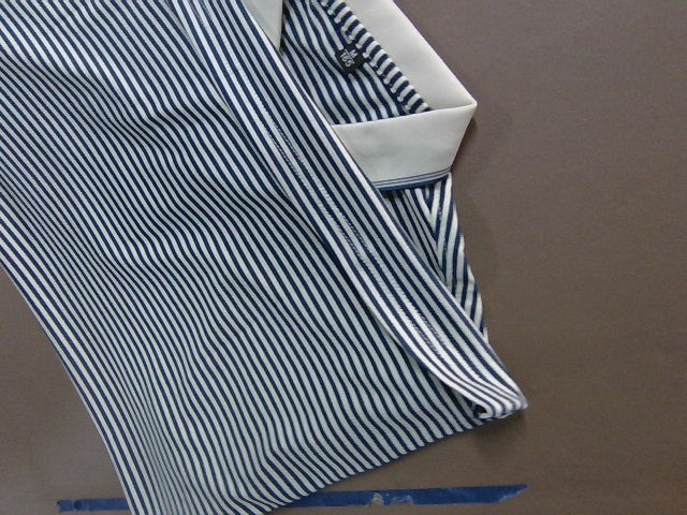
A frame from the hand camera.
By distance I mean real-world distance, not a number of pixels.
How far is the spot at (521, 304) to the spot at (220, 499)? Looks like 25.6cm.
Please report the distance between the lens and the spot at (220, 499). Depth: 36.0cm.
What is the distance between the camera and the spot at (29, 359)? It's roughly 40.4cm from the lens.
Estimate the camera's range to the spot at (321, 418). 31.9cm, roughly.
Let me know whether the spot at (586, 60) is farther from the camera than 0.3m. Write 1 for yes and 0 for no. 0
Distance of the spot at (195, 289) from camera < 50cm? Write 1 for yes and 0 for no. 1
